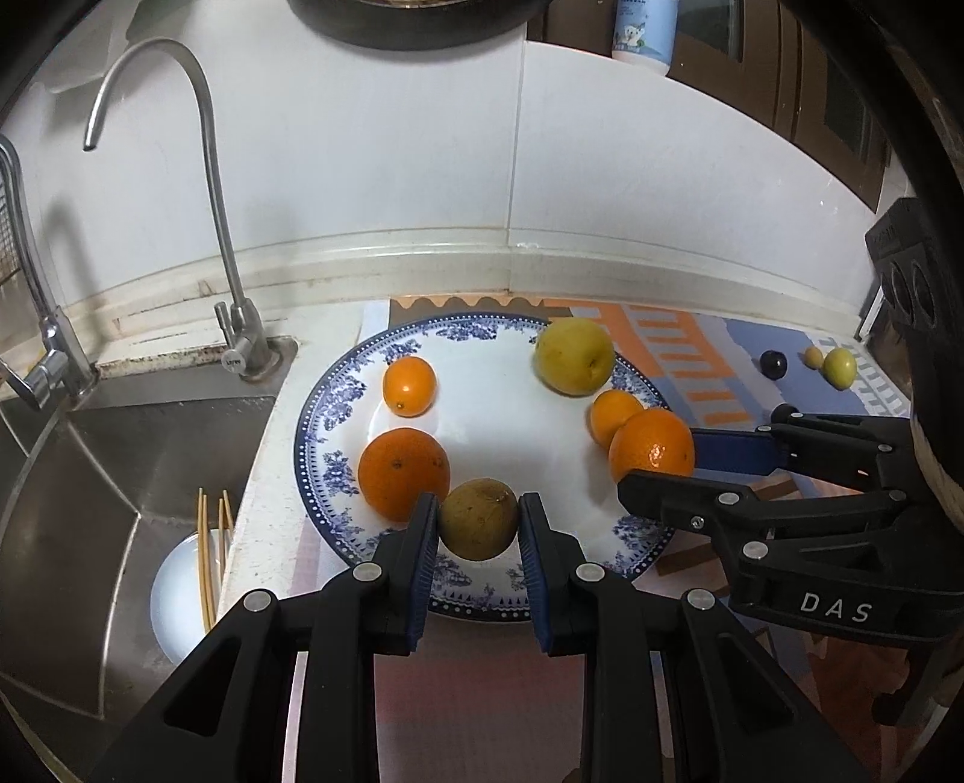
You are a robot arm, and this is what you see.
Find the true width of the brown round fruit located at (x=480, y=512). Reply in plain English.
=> Looks like 2.3 centimeters.
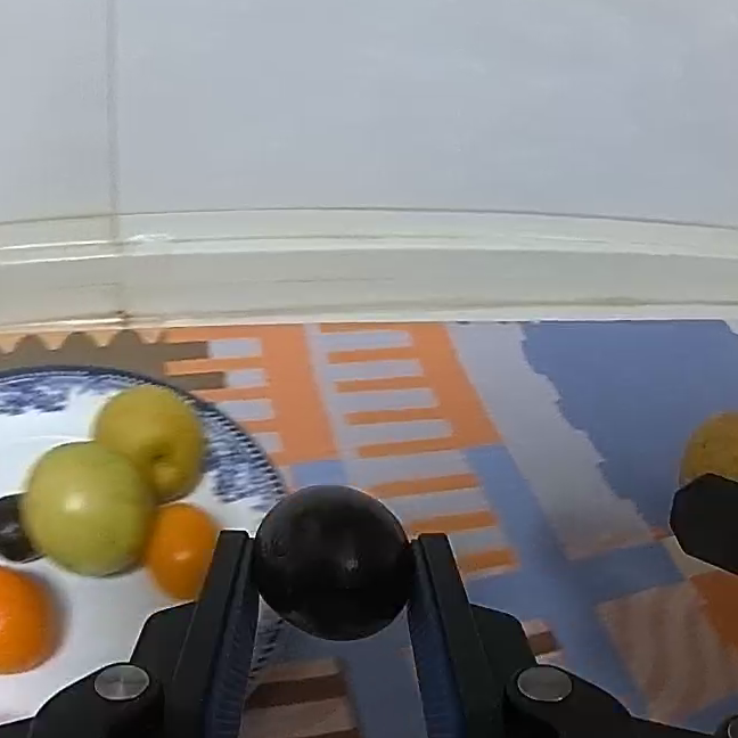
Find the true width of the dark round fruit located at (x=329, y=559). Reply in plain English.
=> Looks like 2.8 centimeters.
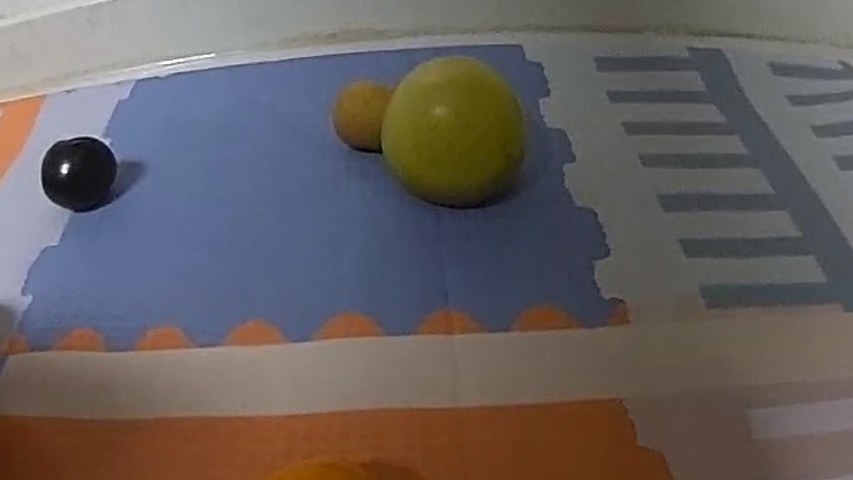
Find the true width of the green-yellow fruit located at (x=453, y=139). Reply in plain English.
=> Looks like 4.6 centimeters.
